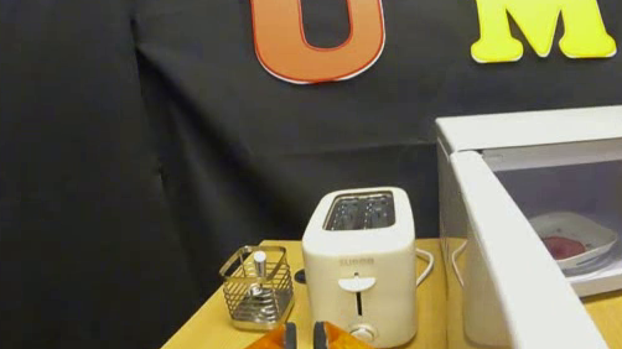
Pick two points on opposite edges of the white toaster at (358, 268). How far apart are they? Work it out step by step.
Real size ≈ 11.2 cm
Opposite edges: (304, 270), (415, 266)
Size in pixels = sqrt((415 - 304)^2 + (270 - 266)^2) = 111 px
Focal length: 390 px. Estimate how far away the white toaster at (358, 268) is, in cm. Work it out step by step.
Depth = focal length * real size / size in pixels = 390 * 11.2 / 111 = 39.4 cm
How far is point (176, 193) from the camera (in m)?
0.809
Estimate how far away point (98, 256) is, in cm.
67.8
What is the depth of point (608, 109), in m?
0.506
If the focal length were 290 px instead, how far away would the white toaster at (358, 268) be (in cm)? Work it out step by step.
Depth = focal length * real size / size in pixels = 290 * 11.2 / 111 = 29.3 cm
